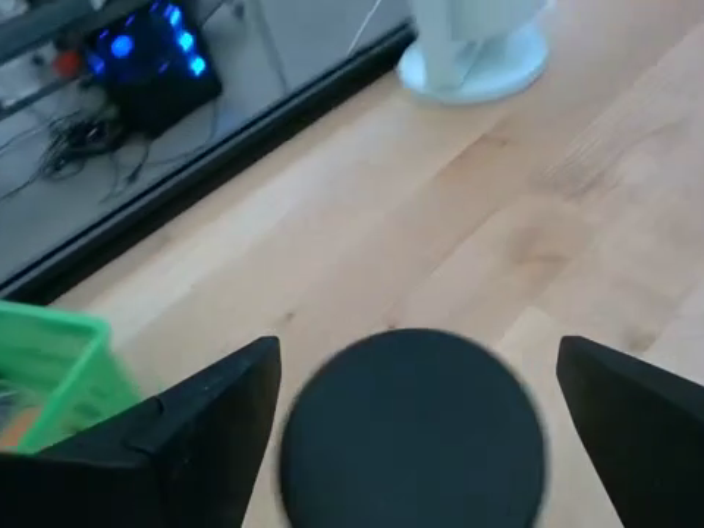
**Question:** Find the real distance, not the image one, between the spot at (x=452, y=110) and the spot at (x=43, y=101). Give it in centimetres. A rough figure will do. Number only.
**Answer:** 264

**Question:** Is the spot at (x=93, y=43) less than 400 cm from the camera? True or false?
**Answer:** true

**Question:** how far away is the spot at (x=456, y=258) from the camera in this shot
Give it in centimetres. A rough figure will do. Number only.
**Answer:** 23

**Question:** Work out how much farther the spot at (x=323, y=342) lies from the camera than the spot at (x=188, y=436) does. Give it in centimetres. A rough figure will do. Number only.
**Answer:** 15

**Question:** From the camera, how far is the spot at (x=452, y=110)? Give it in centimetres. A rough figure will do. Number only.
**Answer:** 31

